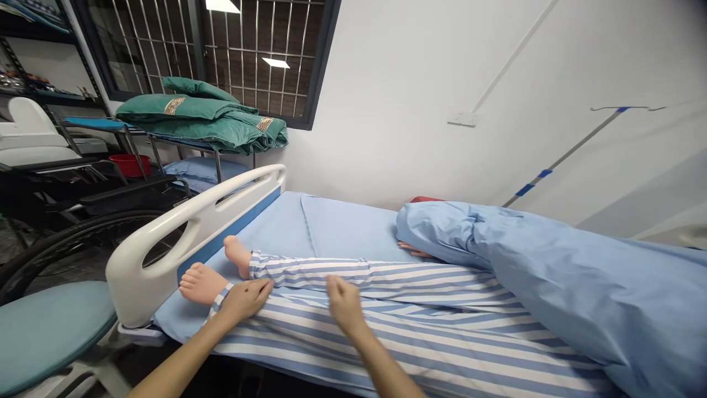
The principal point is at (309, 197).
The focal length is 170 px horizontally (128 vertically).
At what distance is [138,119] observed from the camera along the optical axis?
3.275 ft

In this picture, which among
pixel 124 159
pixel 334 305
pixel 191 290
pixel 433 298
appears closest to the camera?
pixel 334 305

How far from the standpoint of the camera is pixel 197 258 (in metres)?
0.470

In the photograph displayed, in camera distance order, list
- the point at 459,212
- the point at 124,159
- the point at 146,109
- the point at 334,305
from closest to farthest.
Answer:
the point at 334,305
the point at 459,212
the point at 146,109
the point at 124,159

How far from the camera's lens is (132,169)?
1390 mm

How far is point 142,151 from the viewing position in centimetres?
159.7

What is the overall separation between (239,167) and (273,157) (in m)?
0.318

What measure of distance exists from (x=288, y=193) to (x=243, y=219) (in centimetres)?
44.4

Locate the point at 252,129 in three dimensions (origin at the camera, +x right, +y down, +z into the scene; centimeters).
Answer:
(-33.1, -52.6, 99.3)

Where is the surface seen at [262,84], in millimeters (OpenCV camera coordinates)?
(-512, -1620, 1851)

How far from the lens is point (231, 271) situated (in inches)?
20.71

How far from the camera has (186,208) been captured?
1.304ft

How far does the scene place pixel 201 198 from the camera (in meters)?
0.439

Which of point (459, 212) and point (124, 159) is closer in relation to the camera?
point (459, 212)

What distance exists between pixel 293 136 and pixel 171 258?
1263 millimetres

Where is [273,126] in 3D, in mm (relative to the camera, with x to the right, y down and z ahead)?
(-234, -616, 1108)

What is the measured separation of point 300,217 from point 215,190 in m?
0.438

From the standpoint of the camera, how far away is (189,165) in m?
1.339

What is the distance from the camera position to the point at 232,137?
88.9 centimetres

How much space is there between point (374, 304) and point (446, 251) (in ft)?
1.161

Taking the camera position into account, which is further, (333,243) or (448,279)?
(333,243)

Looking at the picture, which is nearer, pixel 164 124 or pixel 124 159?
pixel 164 124

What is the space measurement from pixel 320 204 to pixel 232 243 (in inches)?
24.15
